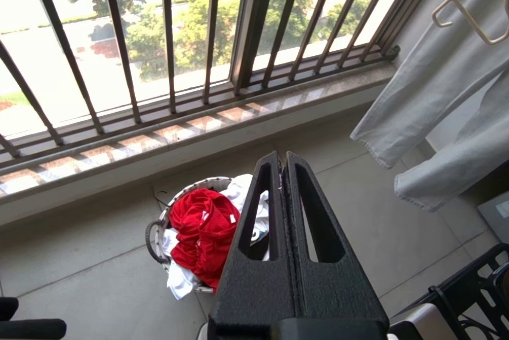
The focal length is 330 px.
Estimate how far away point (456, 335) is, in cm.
51.6
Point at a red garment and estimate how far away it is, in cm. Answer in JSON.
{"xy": [203, 216], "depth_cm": 98.5}
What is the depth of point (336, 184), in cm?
158.1
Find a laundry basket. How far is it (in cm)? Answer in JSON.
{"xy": [217, 183], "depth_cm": 113.8}
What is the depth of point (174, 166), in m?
1.419
